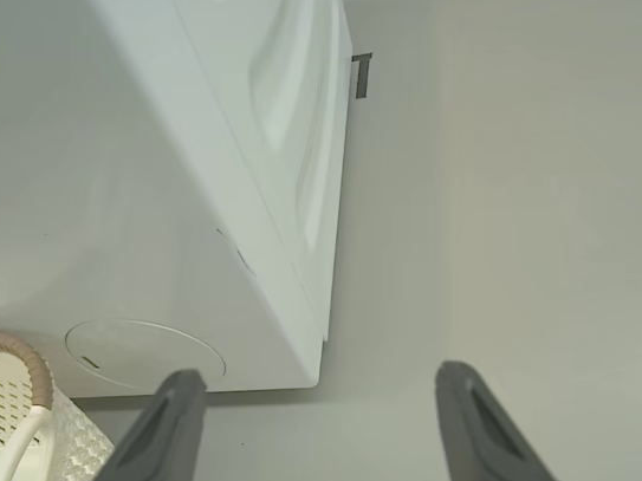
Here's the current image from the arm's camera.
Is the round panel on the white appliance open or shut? The round panel is shut.
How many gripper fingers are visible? Two
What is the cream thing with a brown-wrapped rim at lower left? A basket
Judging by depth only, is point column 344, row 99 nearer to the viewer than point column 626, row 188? No.
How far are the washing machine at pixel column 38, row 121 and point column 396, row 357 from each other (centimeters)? They're about 29.2 cm apart.
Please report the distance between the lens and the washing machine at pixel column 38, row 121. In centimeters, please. Its depth is about 23.4 cm.
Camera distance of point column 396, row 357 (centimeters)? Looks like 43.0 cm.
